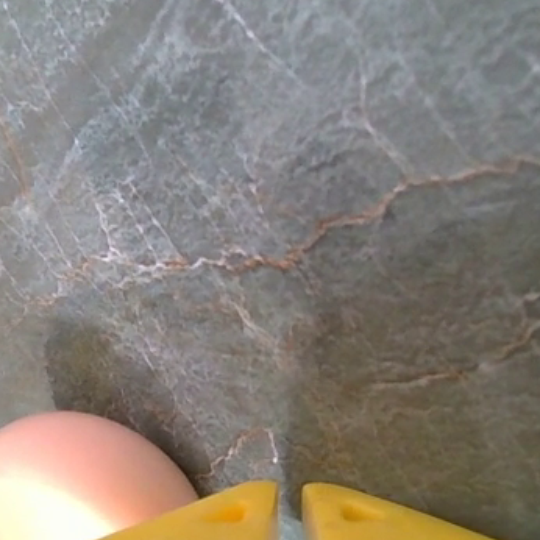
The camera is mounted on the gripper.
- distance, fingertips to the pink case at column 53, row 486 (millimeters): 38
